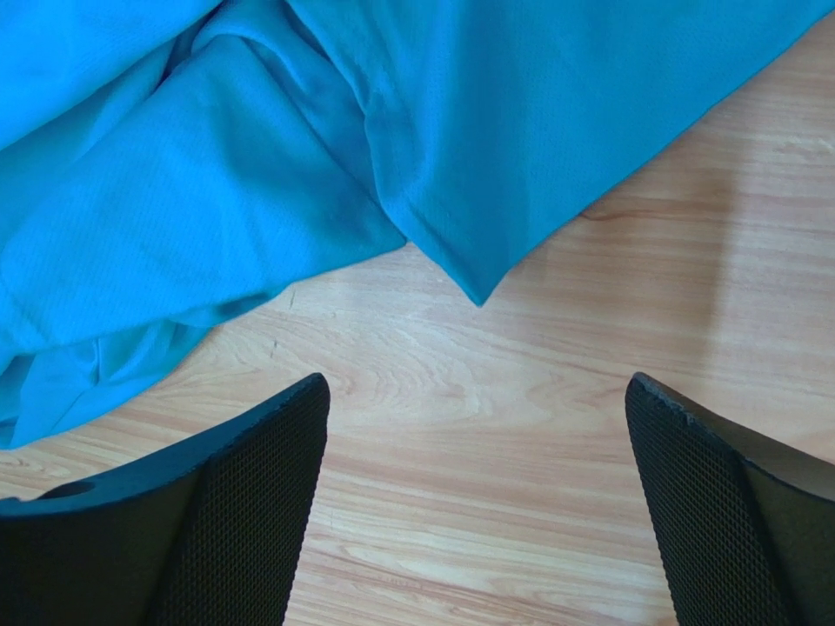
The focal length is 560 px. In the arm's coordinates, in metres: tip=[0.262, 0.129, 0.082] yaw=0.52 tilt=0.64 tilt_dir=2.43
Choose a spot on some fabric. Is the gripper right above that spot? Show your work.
Fabric: pixel (197, 150)
Going straight down, the gripper lands at: (527, 306)
Gap right in the image ≈ -0.104 m
Gap up in the image ≈ 0.060 m
Image right, in the arm's axes = (cos(yaw), sin(yaw)) = (cos(0.52), sin(0.52)) = (0.868, 0.497)
Image up, in the arm's axes = (-sin(yaw), cos(yaw)) = (-0.497, 0.868)
Move = gap right × image right + gap up × image up = -0.104 × (0.868, 0.497) + 0.060 × (-0.497, 0.868) = (-0.120, 0.000) m
Target = tip + move = (0.262, 0.129) + (-0.120, 0.000) = (0.142, 0.129) m
Distance to move = √((-0.120)² + 0.000²) = 0.120 m
Lined up (within 0.02 m)? 0.120 ≥ 0.02, so no
